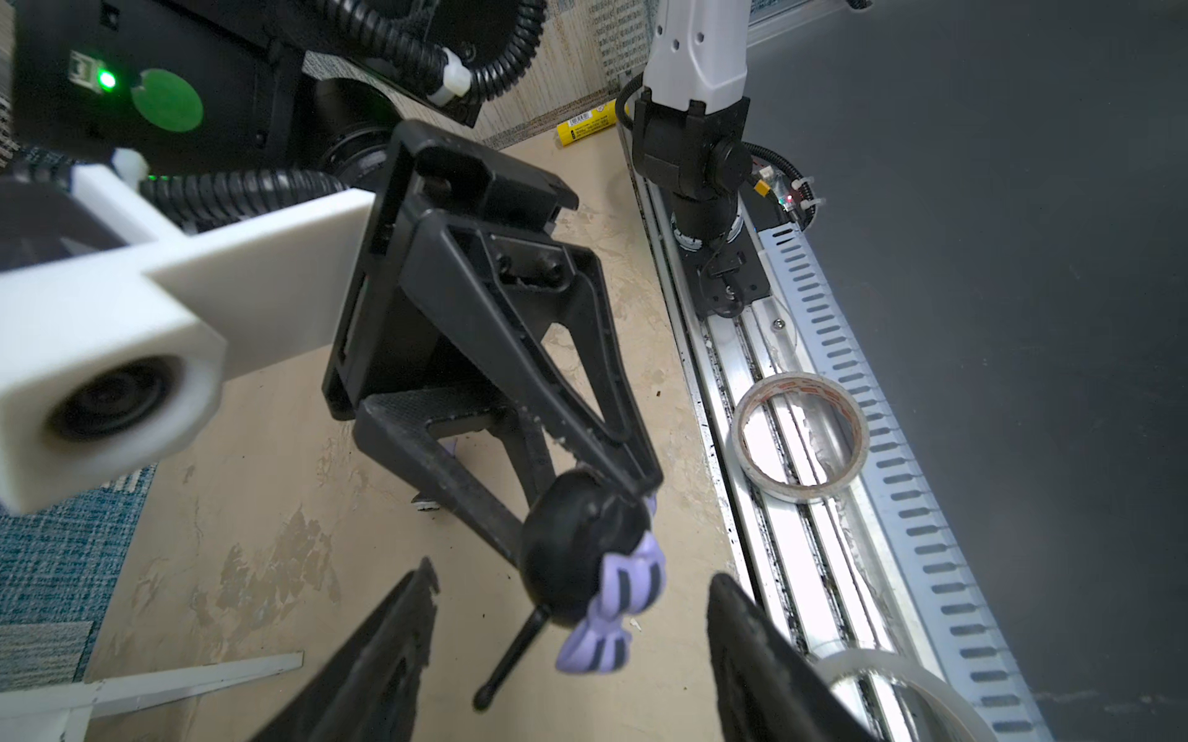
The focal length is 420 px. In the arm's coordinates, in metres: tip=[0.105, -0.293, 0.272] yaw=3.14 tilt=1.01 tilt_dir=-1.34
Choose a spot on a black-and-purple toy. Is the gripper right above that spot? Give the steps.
Black-and-purple toy: pixel (579, 546)
Spot straight below the gripper: (566, 598)
Offset right in the image: about 0.005 m
Offset up in the image: about 0.009 m
Image right, in the arm's axes = (cos(yaw), sin(yaw)) = (cos(3.14), sin(3.14)) = (-1.000, 0.002)
Image up, in the arm's axes = (-sin(yaw), cos(yaw)) = (-0.002, -1.000)
Move = offset right * image right + offset up * image up = 0.005 * (-1.000, 0.002) + 0.009 * (-0.002, -1.000) = (-0.005, -0.009) m
New position = tip + move = (0.105, -0.293) + (-0.005, -0.009) = (0.100, -0.302) m
Distance to move = sqrt((-0.005)^2 + (-0.009)^2) = 0.010 m
Lined up (within 0.02 m)? 0.010 < 0.02, so yes
